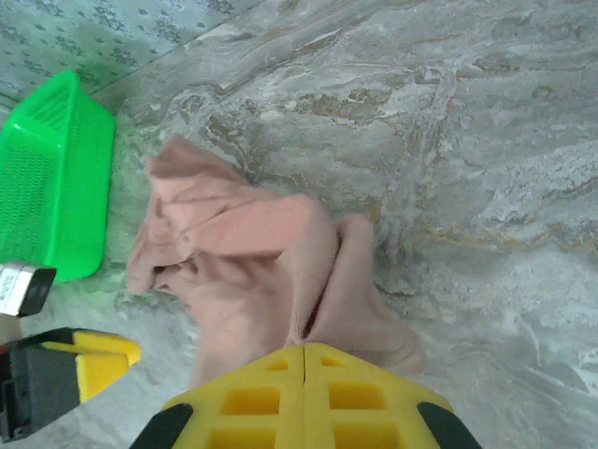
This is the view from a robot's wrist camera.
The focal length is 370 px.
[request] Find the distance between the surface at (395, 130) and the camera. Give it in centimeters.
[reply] roughly 37.3 centimeters
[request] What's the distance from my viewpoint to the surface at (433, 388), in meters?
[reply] roughly 0.300 meters
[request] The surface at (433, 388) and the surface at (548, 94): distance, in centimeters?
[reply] roughly 26.6 centimeters
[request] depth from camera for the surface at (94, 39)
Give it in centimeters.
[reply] roughly 61.4 centimeters
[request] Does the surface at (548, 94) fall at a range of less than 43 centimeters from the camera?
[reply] yes
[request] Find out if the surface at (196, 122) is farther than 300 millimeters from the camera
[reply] yes
